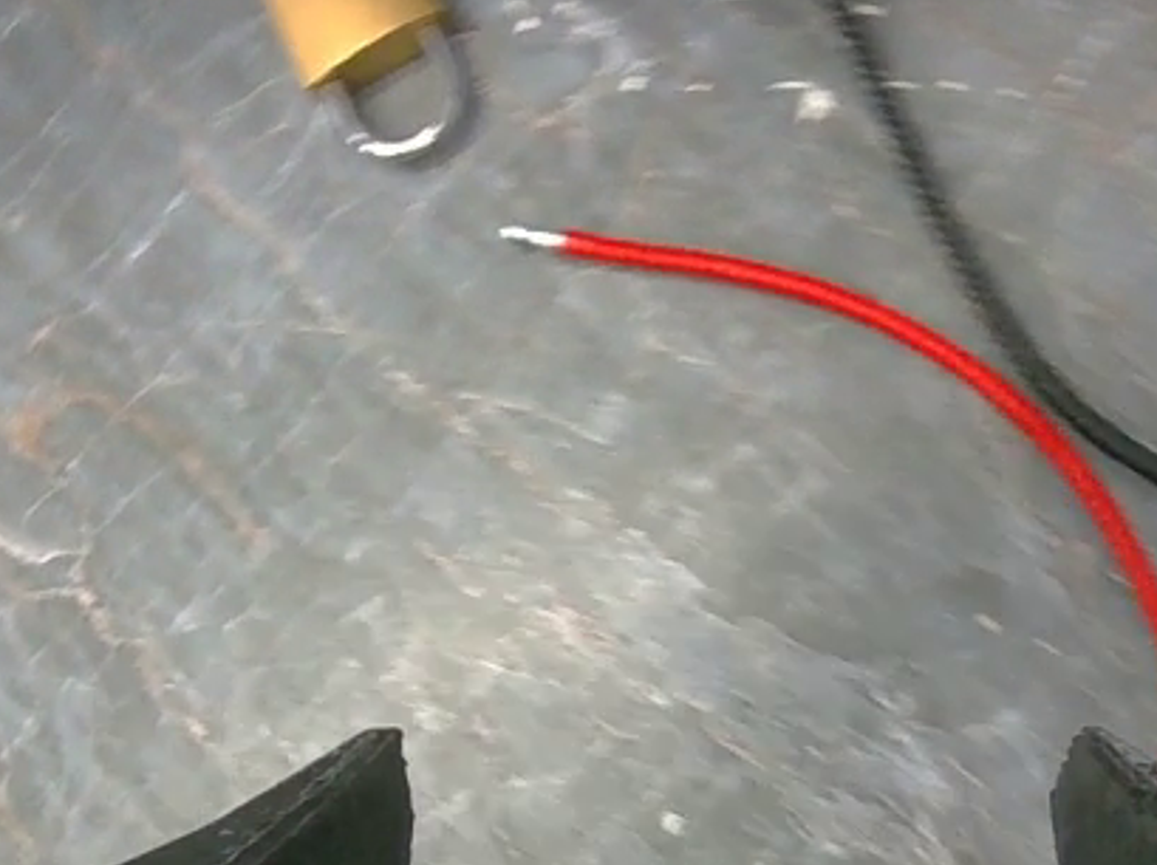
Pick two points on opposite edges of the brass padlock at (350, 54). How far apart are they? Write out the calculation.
True span ≈ 3.9 cm
Edges: (297, 79), (448, 9)
Apparent span = sqrt((448 - 297)^2 + (79 - 9)^2) = 166 px
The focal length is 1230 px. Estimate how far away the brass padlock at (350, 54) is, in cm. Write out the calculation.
Distance from the camera = focal length * true span / apparent span = 1230 * 3.9 / 166 = 28.9 cm
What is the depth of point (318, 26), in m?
0.279
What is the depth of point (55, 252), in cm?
29.4
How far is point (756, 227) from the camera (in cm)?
26.7
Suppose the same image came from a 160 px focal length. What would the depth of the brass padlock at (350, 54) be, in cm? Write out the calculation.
Distance from the camera = focal length * true span / apparent span = 160 * 3.9 / 166 = 3.8 cm
